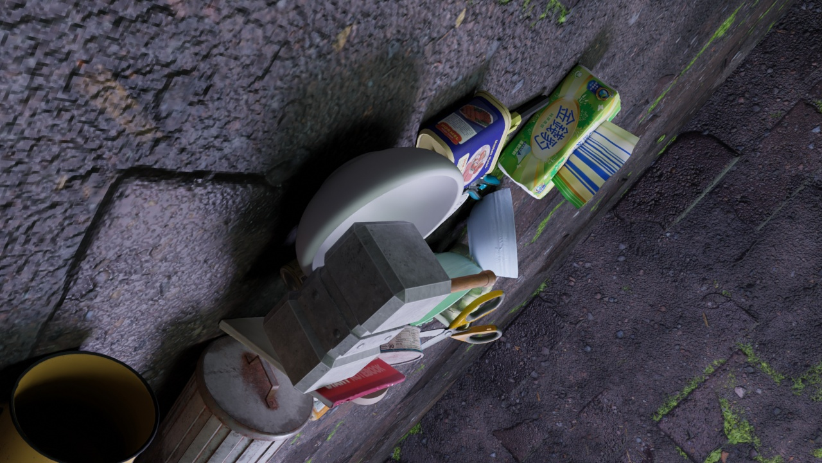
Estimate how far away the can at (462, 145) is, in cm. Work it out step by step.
Edges: (520, 119), (463, 186)
Real span ≈ 10.1 cm
Span in the image = √((520 - 463)² + (186 - 119)²) = 88 px
Focal length ≈ 590 px
Distance = focal length × real span / span in the image = 590 × 10.1 / 88 = 67.7 cm
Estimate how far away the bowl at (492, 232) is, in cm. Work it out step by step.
Edges: (497, 190), (504, 277)
Real span ≈ 14.4 cm
Span in the image = √((504 - 497)² + (277 - 190)²) = 87 px
Distance = focal length × real span / span in the image = 590 × 14.4 / 87 = 97.7 cm
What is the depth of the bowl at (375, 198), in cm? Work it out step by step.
Edges: (297, 228), (462, 175)
Real span ≈ 16.8 cm
Span in the image = √((462 - 297)² + (228 - 175)²) = 173 px
Distance = focal length × real span / span in the image = 590 × 16.8 / 173 = 57.3 cm
